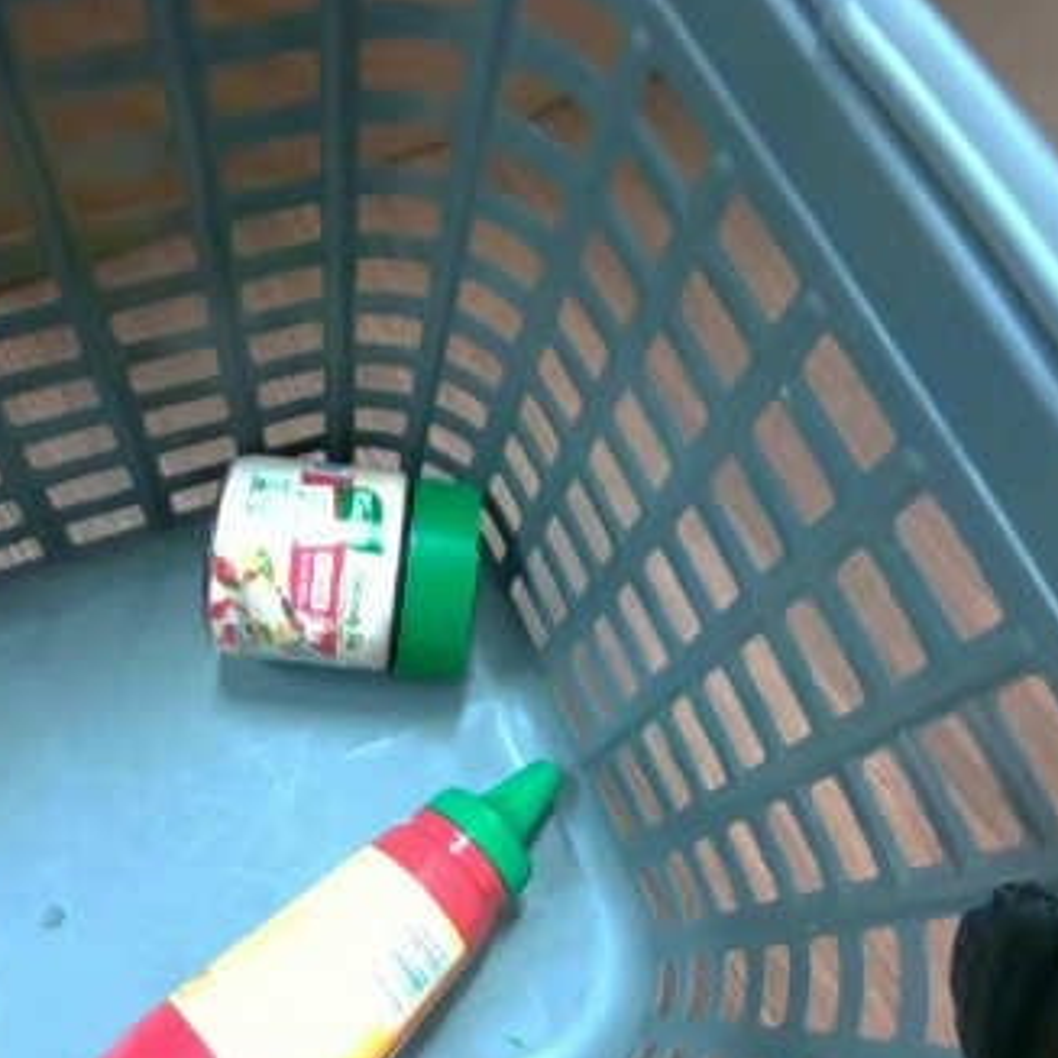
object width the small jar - 84 mm.
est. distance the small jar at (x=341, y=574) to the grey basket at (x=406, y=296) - 86 mm.
